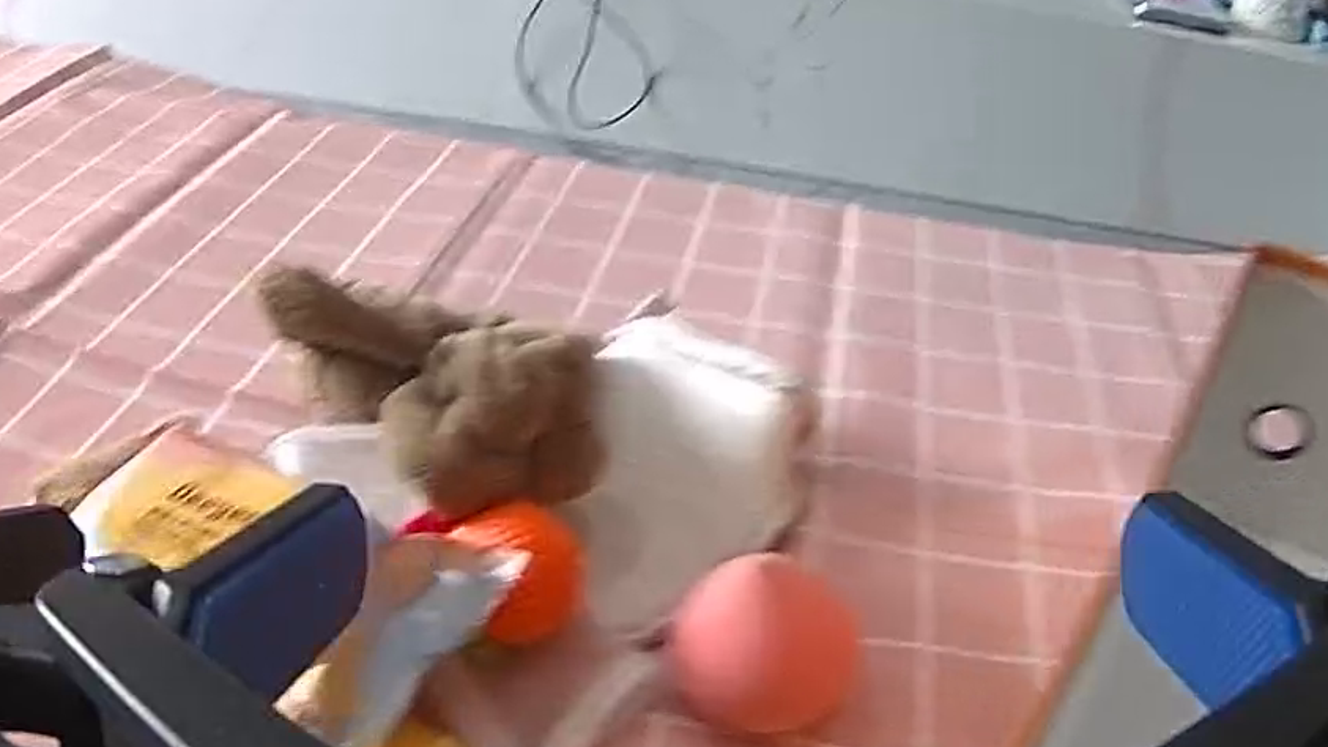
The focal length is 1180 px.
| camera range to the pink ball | 30.0 cm |
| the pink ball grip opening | 5.2 cm |
